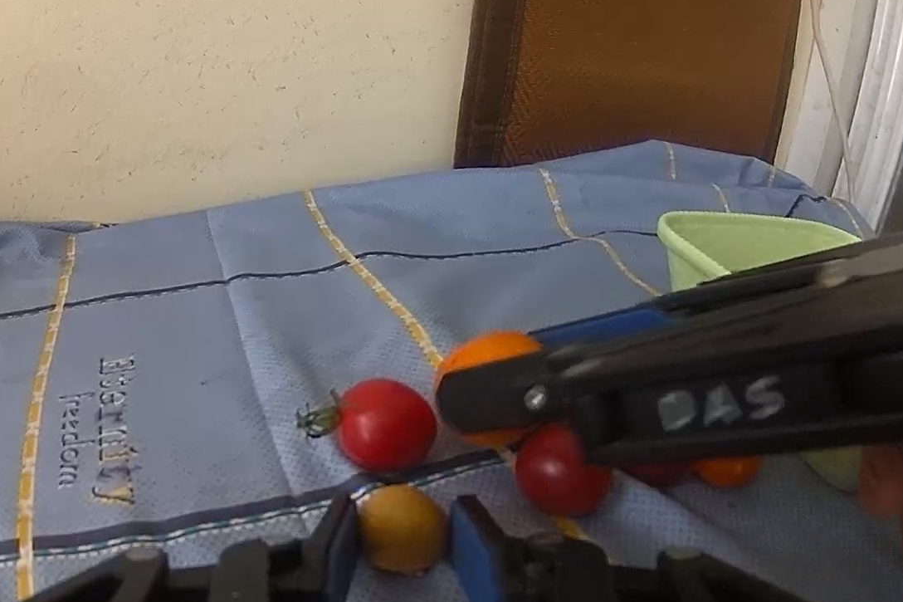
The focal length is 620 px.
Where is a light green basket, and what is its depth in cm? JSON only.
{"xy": [787, 240], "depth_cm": 30.3}
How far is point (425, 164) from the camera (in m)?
0.427
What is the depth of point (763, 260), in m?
0.301
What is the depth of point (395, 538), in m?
0.140
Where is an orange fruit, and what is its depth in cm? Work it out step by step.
Position in the image: (404, 529)
Edge pixels: (403, 485), (403, 574)
Apparent span = 574 - 485 = 89 px
Physical span ~ 2.2 cm
Depth = focal length * physical span / apparent span = 620 * 2.2 / 89 = 15.3 cm
